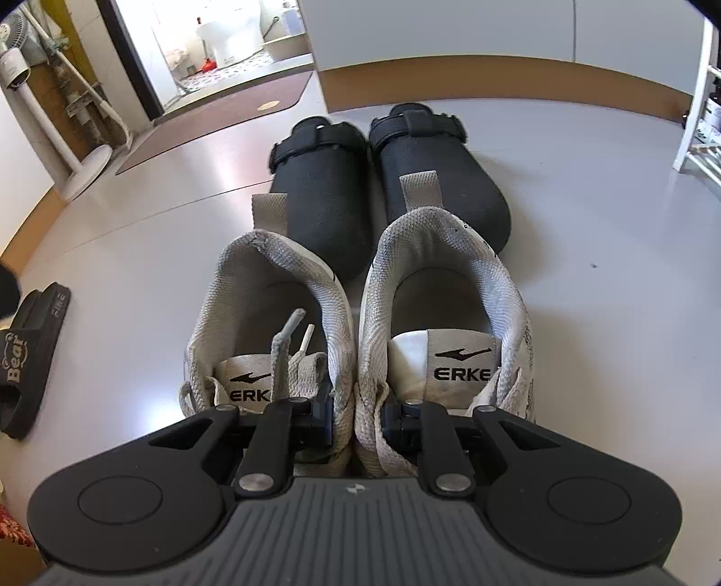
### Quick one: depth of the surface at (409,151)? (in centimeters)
28.7 cm from the camera.

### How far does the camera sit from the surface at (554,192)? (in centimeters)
It's roughly 33.5 cm from the lens.

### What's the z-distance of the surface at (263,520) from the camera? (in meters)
Around 0.047 m.

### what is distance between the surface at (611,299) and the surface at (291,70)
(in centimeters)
Estimated: 111.2 cm.

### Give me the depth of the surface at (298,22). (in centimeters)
Looks like 113.7 cm.

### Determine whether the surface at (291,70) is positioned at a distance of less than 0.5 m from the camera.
Nope

